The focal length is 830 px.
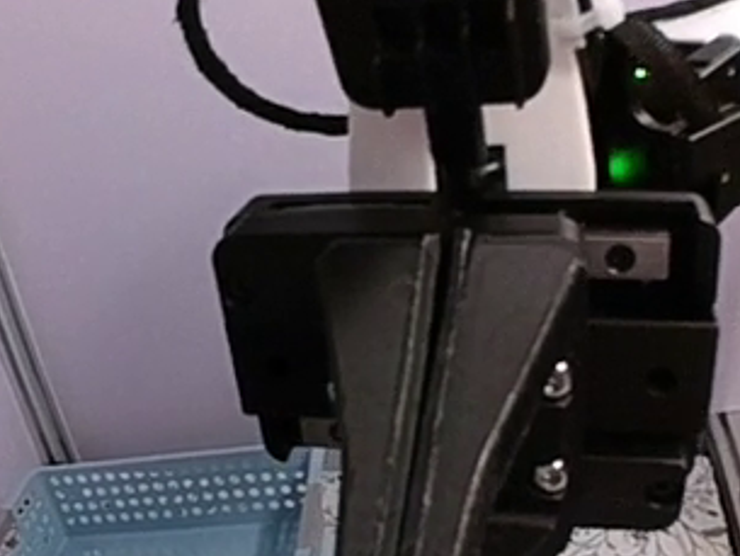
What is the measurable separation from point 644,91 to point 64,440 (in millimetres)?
859

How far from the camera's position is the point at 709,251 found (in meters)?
0.151

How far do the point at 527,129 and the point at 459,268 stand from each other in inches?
1.54

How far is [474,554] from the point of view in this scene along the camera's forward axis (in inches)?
4.19

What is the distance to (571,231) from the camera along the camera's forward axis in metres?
0.147

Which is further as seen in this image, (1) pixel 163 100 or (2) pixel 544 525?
(1) pixel 163 100

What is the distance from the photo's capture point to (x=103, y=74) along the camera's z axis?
2.462 feet

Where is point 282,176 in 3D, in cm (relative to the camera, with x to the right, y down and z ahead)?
(-8.0, -9.5, 76.3)

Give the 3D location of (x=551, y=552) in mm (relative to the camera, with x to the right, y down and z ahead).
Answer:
(35, 52, 150)

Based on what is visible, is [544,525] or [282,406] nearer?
[544,525]

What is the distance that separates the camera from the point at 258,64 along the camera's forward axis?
2.364 feet

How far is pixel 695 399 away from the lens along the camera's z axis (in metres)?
0.157

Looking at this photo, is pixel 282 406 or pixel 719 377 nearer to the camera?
pixel 282 406

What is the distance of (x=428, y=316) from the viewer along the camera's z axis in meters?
0.130

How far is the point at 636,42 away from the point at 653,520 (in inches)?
5.76

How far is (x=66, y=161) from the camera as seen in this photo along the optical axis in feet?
2.603

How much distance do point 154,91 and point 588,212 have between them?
25.99 inches

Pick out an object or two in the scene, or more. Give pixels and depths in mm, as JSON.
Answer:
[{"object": "green light", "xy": [617, 166], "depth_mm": 253}]
